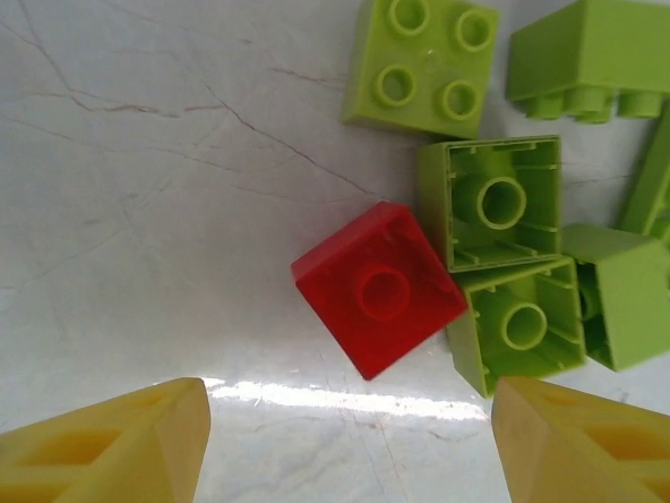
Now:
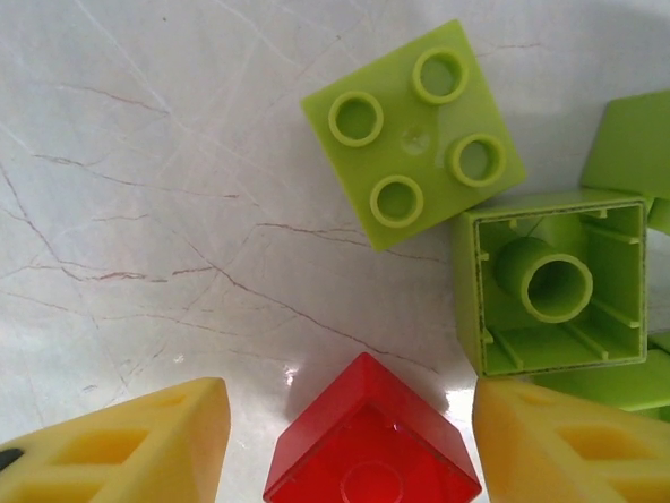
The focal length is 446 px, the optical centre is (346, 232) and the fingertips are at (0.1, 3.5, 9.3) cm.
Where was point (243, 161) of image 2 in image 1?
[259, 11]
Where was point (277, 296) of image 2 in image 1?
[281, 136]
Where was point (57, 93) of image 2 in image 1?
out of view
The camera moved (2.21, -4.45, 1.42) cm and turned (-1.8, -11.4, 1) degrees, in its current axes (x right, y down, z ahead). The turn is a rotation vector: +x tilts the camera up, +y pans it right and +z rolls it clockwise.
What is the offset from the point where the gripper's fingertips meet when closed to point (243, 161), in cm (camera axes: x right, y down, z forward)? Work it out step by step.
Match in image 1: (259, 11)
Lens distortion: small
Without the rotation = (259, 11) rotated by (1.8, 11.4, -1) degrees = (344, -1)
Shift in y = -1 - 161 = -162 px
Pixels from centre = -1 - 232 = -233 px
Depth = (focal length · move down - pixels from centre · move ahead) / shift = (446 · (-4.45) - (-233) · 1.42) / (-162) = (-1984.7 - (-330.86)) / (-162) = -1653.84 / (-162) = 10.2 cm
Right of the camera = (x - centre x) · depth / focal length = (243 - 346) · 10.2 / 446 = -2.4 cm
Down from the camera = (y - centre y) · depth / focal length = (161 - 232) · 10.2 / 446 = -1.6 cm
Offset = (right, down, depth) - fingertips = (-2.4, -1.6, 10.2) - (0.1, 3.5, 9.3) = (-2.5, -5.1, 0.9) cm
Between the fingers? no
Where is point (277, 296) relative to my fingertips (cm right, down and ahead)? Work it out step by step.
Match in image 1: (281, 136)
Lens distortion: small
Without the rotation = (281, 136) rotated by (1.8, 11.4, -1) degrees = (368, 123)
Shift in y = 123 - 296 = -173 px
Pixels from centre = 123 - 232 = -109 px
Depth = (focal length · move down - pixels from centre · move ahead) / shift = (446 · (-4.45) - (-109) · 1.42) / (-173) = (-1984.7 - (-154.78)) / (-173) = -1829.92 / (-173) = 10.6 cm
Right of the camera = (x - centre x) · depth / focal length = (277 - 346) · 10.6 / 446 = -1.6 cm
Down from the camera = (y - centre y) · depth / focal length = (296 - 232) · 10.6 / 446 = 1.5 cm
Offset = (right, down, depth) - fingertips = (-1.6, 1.5, 10.6) - (0.1, 3.5, 9.3) = (-1.7, -2.0, 1.3) cm
Between the fingers? no
